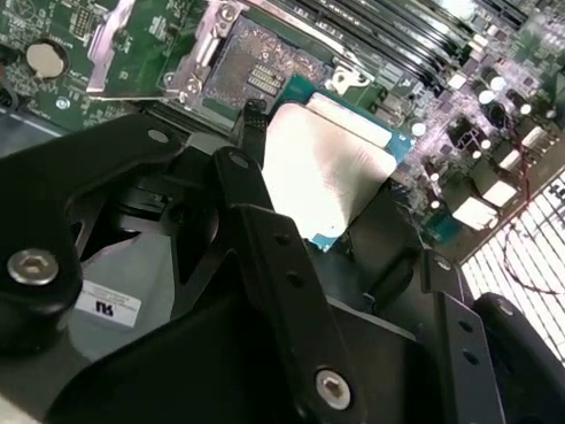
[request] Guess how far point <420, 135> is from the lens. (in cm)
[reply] 27.9 centimeters
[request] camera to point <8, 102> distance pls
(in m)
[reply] 0.263 meters
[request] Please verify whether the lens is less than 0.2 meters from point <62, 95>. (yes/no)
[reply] No
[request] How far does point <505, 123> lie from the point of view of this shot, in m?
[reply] 0.254 meters
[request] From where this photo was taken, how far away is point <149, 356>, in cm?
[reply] 6.2 centimeters
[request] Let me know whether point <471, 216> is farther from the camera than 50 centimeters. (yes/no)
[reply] No
